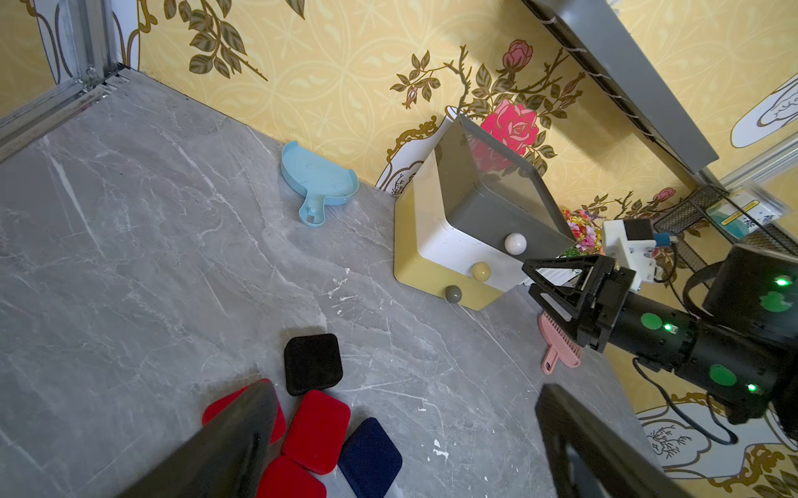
the white knob axial distance ahead of gripper (cm):
28.2
the close black velvet rounded-square box near [314, 369] axial distance ahead of gripper (cm):
15.2
required lateral move for the close black velvet rounded-square box near [314, 369]:
left
the white knob L/R of the fingertips:
right
